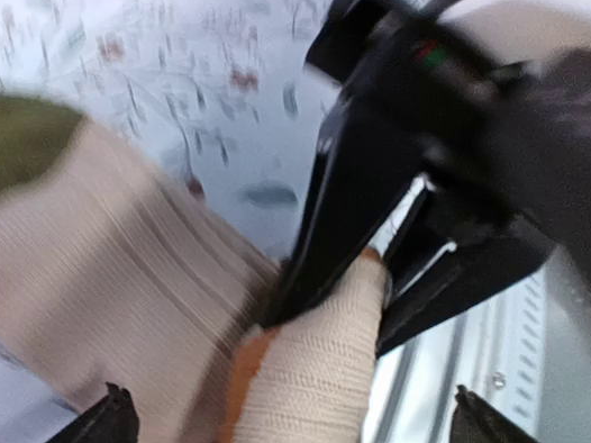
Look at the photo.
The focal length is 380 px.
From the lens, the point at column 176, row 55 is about 0.185 m away.
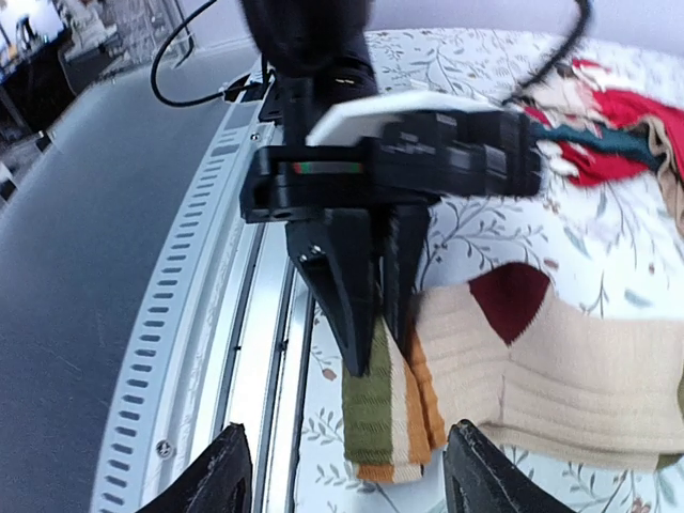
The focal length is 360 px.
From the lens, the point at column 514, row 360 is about 0.173 m away.
